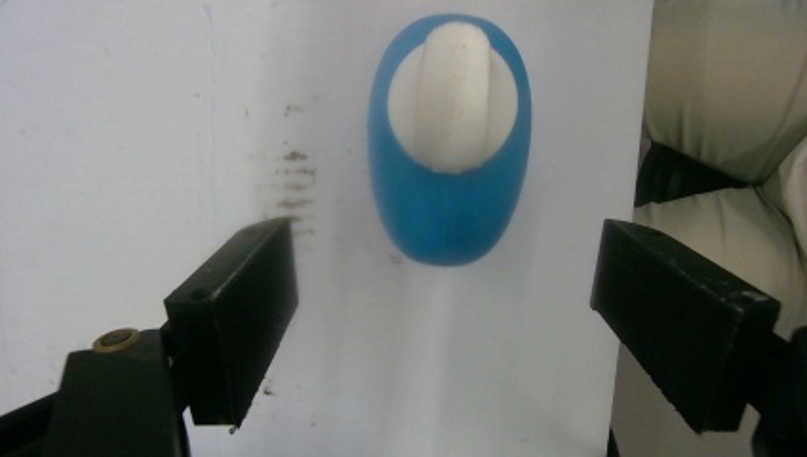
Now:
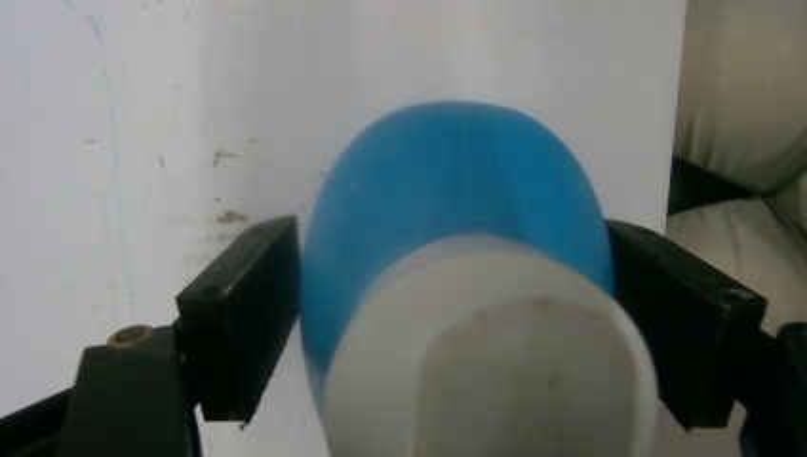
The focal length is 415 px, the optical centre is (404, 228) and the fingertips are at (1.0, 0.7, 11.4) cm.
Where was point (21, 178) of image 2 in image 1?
[145, 122]
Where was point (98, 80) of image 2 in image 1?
[206, 50]
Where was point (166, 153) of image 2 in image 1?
[250, 106]
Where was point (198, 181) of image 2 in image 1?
[272, 128]
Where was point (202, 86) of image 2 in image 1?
[281, 56]
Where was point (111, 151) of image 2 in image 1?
[210, 103]
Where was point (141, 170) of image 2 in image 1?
[231, 118]
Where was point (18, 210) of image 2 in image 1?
[139, 146]
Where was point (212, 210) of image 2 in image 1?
[281, 150]
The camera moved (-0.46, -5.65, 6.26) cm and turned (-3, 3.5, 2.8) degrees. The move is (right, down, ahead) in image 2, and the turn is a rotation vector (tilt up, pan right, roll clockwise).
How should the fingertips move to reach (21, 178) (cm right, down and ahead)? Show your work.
Same point in image 1: (145, 122)
Lens distortion: small
Without the rotation = (145, 122) rotated by (3, -3.5, -2.8) degrees = (98, 108)
Parallax in x = 98 − 21 = 77 px
Pixels from centre = 98 − 404 = -306 px
Depth = (focal length × move right − pixels from centre × move ahead) ÷ parallax = (415 × (-0.46) − (-306) × 6.26) ÷ 77 = (-190.9 − (-1915.56)) ÷ 77 = 1724.66 ÷ 77 = 22.4 cm
Right of the camera ≈ -20.9 cm
Down from the camera ≈ -2.8 cm
From the fingertips = (right, down, depth) − fingertips = (-20.9, -2.8, 22.4) − (1.0, 0.7, 11.4) = (-21.9, -3.5, 11.0) cm
Between the fingers? no
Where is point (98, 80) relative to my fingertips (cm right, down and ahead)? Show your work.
Same point in image 1: (206, 50)
Lens distortion: small
Without the rotation = (206, 50) rotated by (3, -3.5, -2.8) degrees = (159, 28)
Parallax in x = 159 − 98 = 61 px
Pixels from centre = 159 − 404 = -245 px
Depth = (focal length × move right − pixels from centre × move ahead) ÷ parallax = (415 × (-0.46) − (-245) × 6.26) ÷ 61 = (-190.9 − (-1533.7)) ÷ 61 = 1342.8 ÷ 61 = 22.0 cm
Right of the camera ≈ -16.4 cm
Down from the camera ≈ -8.0 cm
From the fingertips = (right, down, depth) − fingertips = (-16.4, -8.0, 22.0) − (1.0, 0.7, 11.4) = (-17.4, -8.7, 10.6) cm
Between the fingers? no
